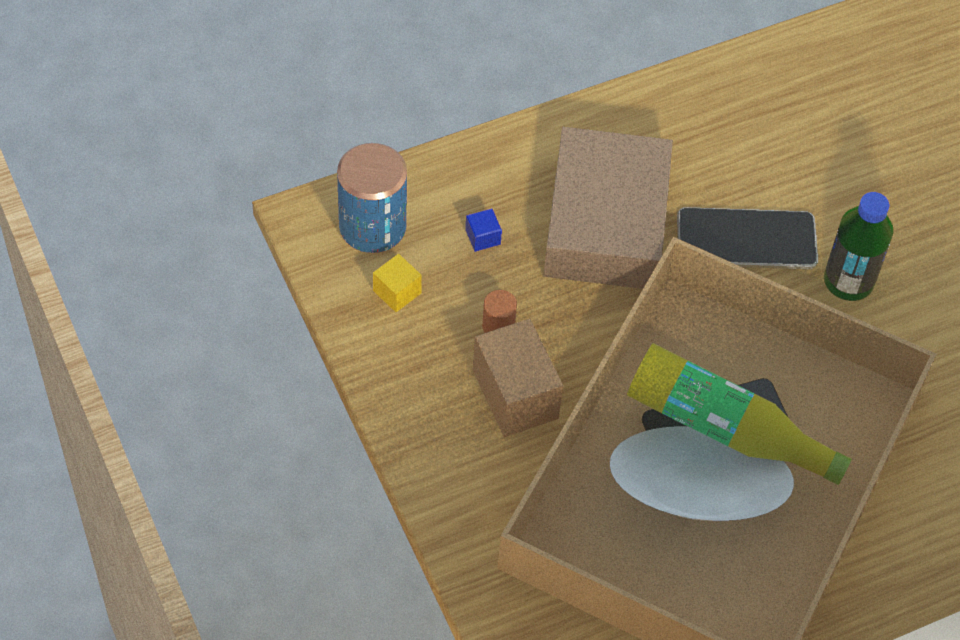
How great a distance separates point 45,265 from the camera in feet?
6.690

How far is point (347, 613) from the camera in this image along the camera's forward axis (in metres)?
3.093

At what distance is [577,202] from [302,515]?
1.044 metres

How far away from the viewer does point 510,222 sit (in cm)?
234.7

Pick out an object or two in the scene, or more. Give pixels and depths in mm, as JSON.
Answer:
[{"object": "phone", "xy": [752, 236], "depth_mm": 2339}, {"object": "plate", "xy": [698, 476], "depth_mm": 2153}]

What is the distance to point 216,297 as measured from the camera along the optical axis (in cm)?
337.1

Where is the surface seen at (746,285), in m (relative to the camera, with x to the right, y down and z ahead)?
(0.282, -0.037, 2.249)

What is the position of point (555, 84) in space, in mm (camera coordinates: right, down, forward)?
(129, -402, 3621)

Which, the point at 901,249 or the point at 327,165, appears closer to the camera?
the point at 901,249

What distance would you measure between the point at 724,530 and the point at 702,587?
2.70 inches

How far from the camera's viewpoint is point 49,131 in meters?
3.530

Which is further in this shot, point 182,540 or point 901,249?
point 182,540

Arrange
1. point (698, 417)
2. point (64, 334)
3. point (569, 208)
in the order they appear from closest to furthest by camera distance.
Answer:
point (64, 334)
point (698, 417)
point (569, 208)

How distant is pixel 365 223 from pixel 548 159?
0.250 meters

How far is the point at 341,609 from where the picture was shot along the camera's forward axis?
3096 millimetres

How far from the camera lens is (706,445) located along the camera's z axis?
2.192 meters

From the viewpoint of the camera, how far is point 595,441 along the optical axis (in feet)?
7.225

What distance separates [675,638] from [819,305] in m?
0.398
